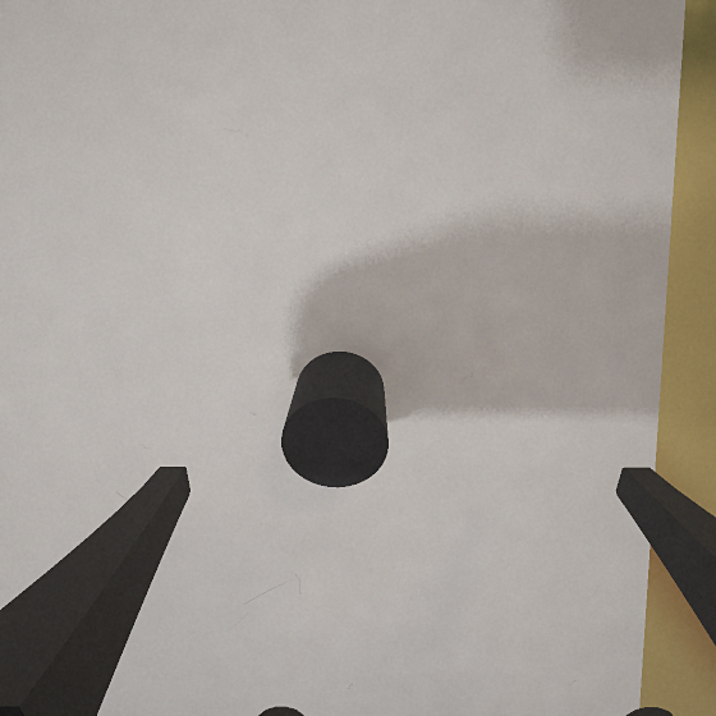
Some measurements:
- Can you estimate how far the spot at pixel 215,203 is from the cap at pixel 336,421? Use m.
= 0.064
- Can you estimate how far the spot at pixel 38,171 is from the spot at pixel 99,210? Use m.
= 0.016
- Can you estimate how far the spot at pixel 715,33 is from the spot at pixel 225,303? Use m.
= 0.133
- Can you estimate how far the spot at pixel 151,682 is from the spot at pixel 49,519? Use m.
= 0.096
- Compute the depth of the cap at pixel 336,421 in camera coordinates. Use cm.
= 11.0
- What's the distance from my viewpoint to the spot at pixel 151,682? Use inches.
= 7.9
